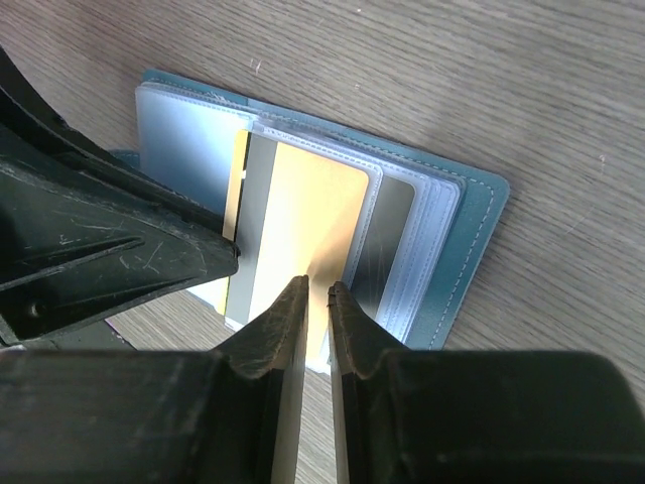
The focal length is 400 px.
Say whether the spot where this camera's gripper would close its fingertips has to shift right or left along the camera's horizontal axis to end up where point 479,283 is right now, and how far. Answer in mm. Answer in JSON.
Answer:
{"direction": "right", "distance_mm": 55}

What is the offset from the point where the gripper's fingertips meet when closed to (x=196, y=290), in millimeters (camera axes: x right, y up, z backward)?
(-57, -5, -36)

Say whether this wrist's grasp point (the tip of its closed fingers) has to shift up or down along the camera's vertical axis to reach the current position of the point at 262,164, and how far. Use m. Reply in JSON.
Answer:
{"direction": "up", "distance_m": 0.046}

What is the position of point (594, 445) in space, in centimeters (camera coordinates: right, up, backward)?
(2.1, -1.6, -3.0)

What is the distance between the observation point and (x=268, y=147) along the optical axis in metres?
0.143

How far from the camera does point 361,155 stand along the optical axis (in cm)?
13.1

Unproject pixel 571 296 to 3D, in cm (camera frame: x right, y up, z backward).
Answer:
(7.6, -1.7, -12.0)

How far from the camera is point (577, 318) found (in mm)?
121

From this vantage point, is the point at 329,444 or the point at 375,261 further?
the point at 329,444

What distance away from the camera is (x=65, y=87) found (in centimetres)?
21.6

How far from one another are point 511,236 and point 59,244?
5.94 inches

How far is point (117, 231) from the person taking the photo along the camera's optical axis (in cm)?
13.7

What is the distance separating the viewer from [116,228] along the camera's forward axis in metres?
0.137

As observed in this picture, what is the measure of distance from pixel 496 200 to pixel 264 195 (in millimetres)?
81

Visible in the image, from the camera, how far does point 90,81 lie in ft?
0.670

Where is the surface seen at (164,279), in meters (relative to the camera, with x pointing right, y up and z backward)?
(-0.061, -0.015, -0.151)

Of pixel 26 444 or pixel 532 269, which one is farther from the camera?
pixel 532 269

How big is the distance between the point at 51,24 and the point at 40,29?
1.1 cm

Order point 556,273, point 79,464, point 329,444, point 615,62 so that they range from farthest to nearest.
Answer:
1. point 329,444
2. point 556,273
3. point 615,62
4. point 79,464

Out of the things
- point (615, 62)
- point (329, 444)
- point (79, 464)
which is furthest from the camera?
point (329, 444)

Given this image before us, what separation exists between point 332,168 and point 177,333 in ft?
0.489

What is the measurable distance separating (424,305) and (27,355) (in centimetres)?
12.1

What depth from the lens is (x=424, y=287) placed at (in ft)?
0.444

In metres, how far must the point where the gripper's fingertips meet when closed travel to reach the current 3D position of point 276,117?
0.068

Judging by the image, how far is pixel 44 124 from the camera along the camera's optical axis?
0.455 feet

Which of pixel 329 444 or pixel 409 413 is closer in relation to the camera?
pixel 409 413
